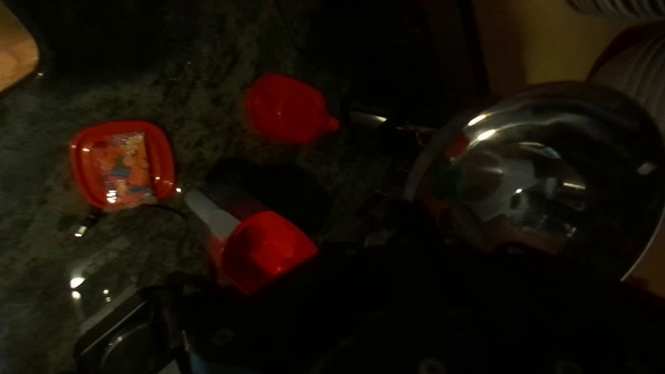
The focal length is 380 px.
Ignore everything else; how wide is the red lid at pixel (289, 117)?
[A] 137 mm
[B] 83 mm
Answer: [A]
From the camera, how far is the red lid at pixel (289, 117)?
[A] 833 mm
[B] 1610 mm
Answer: [A]
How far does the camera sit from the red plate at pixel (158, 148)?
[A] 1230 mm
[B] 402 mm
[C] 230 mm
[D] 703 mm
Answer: [D]
